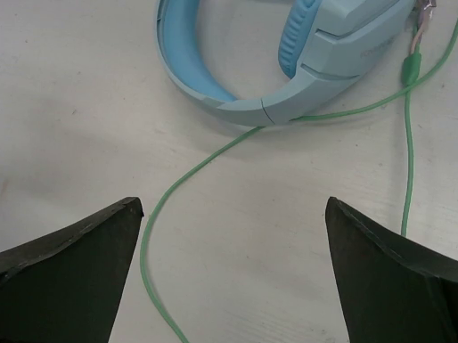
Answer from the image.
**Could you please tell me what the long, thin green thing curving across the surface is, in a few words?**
A green cord or cable

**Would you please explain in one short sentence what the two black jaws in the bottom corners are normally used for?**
They are normally used for gripping and picking up objects.

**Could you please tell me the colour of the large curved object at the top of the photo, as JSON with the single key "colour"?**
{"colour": "light blue"}

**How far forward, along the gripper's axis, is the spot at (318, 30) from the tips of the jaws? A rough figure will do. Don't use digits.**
thirteen centimetres

